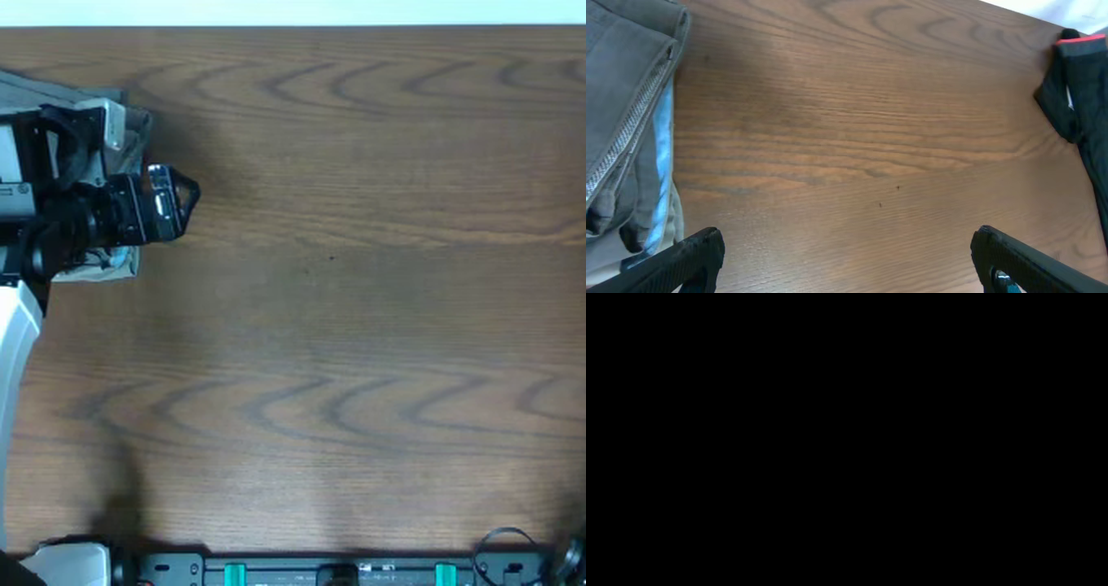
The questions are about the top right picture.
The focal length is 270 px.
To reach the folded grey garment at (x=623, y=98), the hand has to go left.
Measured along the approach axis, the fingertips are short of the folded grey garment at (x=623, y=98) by 114 mm.
